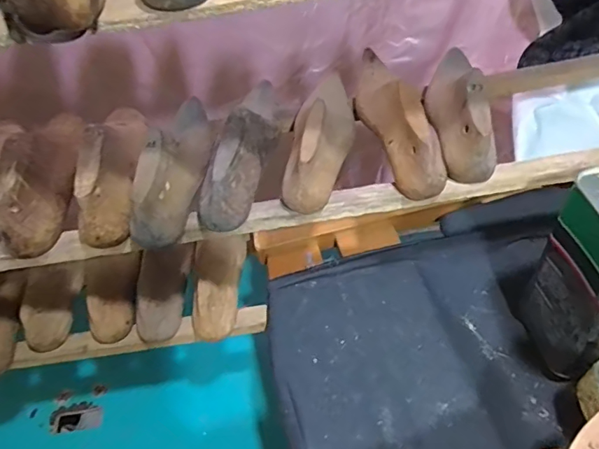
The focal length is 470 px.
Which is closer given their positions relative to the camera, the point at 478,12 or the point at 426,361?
the point at 426,361

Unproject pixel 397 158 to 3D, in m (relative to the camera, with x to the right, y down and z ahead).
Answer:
(0.104, -0.070, 0.497)

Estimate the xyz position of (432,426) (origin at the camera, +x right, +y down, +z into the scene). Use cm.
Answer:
(14.6, 22.2, 51.2)

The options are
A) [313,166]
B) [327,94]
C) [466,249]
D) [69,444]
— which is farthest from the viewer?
[69,444]

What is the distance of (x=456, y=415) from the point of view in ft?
1.69

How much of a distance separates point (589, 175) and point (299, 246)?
390 mm

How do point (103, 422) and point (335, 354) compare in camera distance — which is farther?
point (103, 422)

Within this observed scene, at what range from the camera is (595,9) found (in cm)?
70.5

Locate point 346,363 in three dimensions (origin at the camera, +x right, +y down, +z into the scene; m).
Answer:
(0.058, 0.170, 0.571)

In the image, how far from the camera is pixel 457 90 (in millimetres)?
526

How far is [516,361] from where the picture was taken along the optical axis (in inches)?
23.08

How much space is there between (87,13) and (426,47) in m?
0.76

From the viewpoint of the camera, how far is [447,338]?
585 mm

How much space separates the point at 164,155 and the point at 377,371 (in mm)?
350

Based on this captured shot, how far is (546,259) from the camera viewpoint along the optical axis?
0.50m

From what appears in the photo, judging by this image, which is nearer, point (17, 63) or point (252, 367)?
point (17, 63)

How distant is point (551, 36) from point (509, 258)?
0.40 meters

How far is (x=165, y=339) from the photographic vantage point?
0.63 m

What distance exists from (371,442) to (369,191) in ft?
0.90

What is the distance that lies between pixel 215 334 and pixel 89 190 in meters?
0.25

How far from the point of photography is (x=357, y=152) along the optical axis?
107.1 centimetres

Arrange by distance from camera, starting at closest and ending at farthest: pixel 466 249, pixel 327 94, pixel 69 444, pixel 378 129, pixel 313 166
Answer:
pixel 313 166 < pixel 378 129 < pixel 327 94 < pixel 466 249 < pixel 69 444

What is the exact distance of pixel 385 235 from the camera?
0.70 meters
